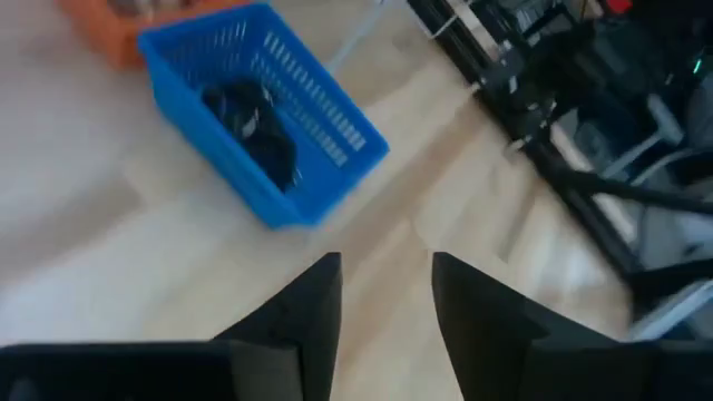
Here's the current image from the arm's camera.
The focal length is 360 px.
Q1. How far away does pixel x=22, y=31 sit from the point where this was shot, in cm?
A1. Approximately 22.7 cm.

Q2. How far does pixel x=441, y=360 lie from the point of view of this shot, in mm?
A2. Approximately 315 mm.

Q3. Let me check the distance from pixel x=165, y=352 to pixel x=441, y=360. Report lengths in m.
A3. Approximately 0.319 m.

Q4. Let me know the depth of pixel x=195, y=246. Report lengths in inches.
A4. Approximately 9.3 in.

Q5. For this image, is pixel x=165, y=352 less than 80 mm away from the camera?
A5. Yes.

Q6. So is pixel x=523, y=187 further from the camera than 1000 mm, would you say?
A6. No.

